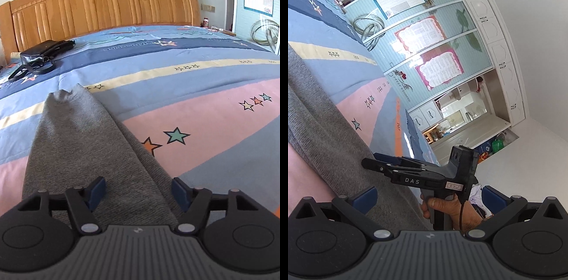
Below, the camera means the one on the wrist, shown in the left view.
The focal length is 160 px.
Query: Checking: how far is pixel (113, 69) from my camera right now?
Result: 45.2 centimeters
Query: Less than 170 centimeters from the camera: is that where the wooden headboard at (99, 17) is?
Result: yes
Query: Distance, the quilt at (215, 116) to the black bag at (43, 52)?
Result: 75.6 centimeters
Query: Please tell me the depth of the cloth at (77, 138) as seen from the camera.
Result: 22.0 centimeters
Query: Estimate how far from the lens the black bag at (43, 52) is.
Result: 58.9 centimeters
Query: Answer this for the image: pixel (75, 15) closer to the camera than the quilt at (215, 116)?
Result: no
Query: I'd like to know the distance between pixel (33, 158) and the cloth at (77, 138).
Result: 7.0 centimeters
